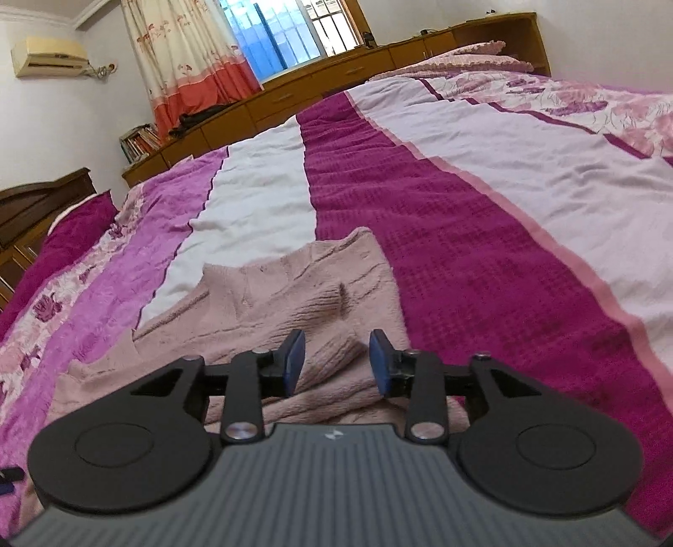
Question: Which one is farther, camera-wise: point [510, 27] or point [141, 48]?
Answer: Point [141, 48] lies farther out.

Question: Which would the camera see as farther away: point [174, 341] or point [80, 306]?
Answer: Looks like point [80, 306].

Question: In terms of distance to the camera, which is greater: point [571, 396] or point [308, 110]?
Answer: Point [308, 110] is the more distant one.

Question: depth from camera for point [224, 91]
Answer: About 241.5 cm.

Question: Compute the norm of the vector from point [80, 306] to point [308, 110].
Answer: I get 99.0 cm.

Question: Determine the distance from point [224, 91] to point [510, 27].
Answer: I'd say 243.3 cm.

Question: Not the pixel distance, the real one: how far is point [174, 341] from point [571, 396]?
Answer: They're about 37.4 cm apart.

